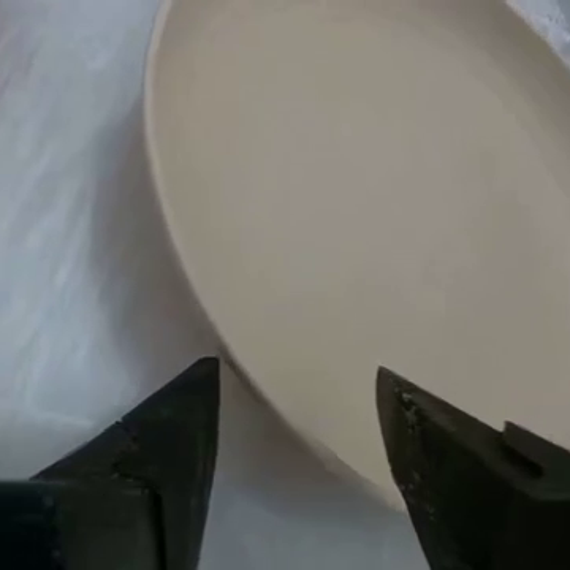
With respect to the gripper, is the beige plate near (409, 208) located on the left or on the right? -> Hmm, right.
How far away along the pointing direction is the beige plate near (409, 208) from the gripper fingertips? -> It's 8.7 centimetres.
